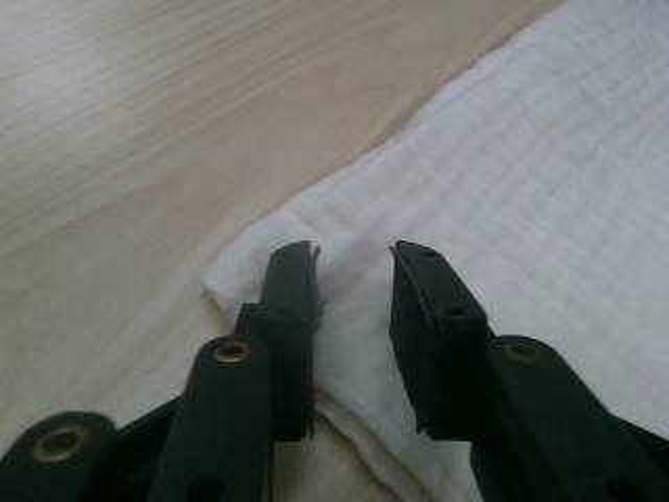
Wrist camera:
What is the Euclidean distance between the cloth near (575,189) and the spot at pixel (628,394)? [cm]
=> Estimated: 6.8 centimetres.
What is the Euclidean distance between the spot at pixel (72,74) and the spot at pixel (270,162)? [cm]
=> Estimated: 7.4 centimetres.
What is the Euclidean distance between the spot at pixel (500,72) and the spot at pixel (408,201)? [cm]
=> Estimated: 8.0 centimetres.
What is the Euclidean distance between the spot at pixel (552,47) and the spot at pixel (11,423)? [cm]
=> Estimated: 23.2 centimetres.
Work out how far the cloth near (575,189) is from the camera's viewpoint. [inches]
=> That's 6.2 inches.
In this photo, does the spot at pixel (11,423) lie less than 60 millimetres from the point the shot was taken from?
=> no
